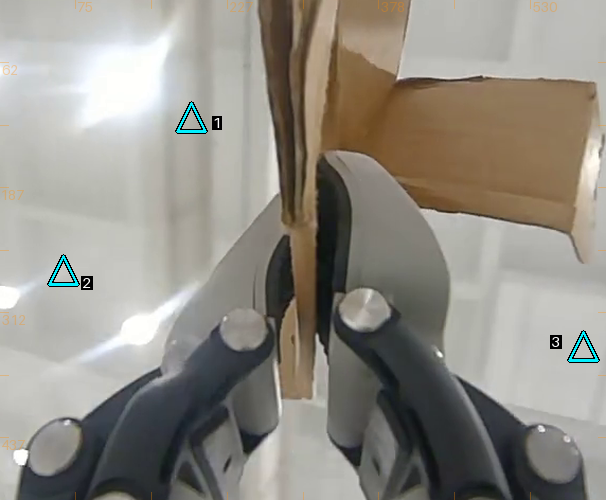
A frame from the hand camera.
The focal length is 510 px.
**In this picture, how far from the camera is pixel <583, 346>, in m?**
3.75 m

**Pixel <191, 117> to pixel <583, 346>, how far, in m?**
3.54 m

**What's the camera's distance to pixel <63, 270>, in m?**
4.61 m

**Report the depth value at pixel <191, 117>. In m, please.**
4.40 m

